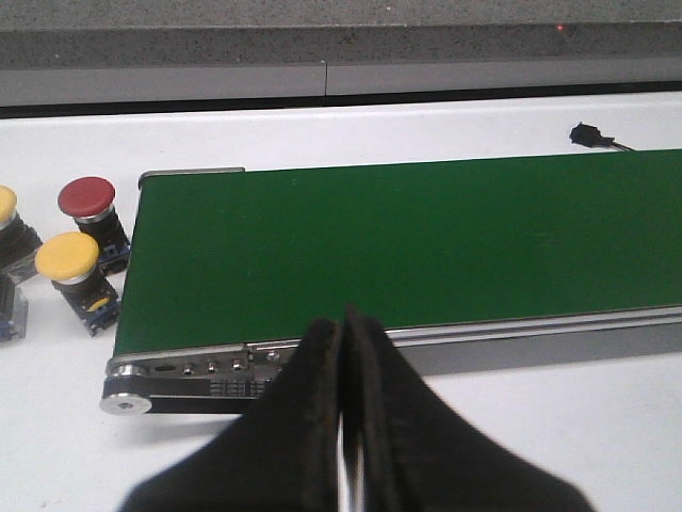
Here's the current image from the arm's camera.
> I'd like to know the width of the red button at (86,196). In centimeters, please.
3.7 centimeters.
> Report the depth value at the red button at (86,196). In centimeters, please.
37.6 centimeters.
